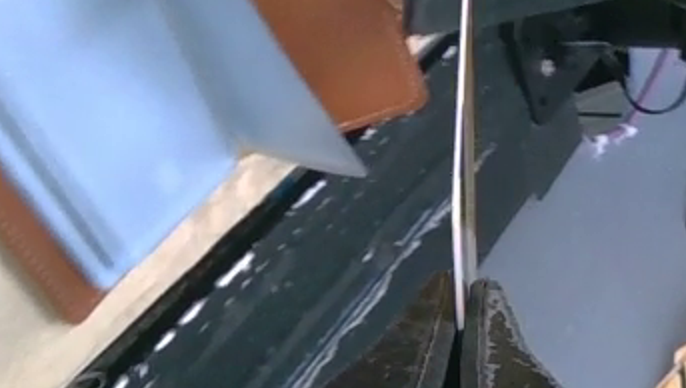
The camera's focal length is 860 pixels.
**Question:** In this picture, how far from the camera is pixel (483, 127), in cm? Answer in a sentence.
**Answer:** From where the picture was taken, pixel (483, 127) is about 44.3 cm away.

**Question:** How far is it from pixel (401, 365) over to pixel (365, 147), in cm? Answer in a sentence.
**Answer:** The 3D distance between pixel (401, 365) and pixel (365, 147) comes to 28.5 cm.

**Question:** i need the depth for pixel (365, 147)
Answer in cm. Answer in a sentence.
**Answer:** The camera is separated from pixel (365, 147) by 38.3 cm.

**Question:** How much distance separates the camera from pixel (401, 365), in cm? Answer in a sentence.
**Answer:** The estimated depth of pixel (401, 365) from the camera is 10.1 cm.

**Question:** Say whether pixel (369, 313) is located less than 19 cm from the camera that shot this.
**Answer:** no

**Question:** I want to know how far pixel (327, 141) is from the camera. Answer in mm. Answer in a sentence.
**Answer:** In this image, the depth of pixel (327, 141) is roughly 299 mm.

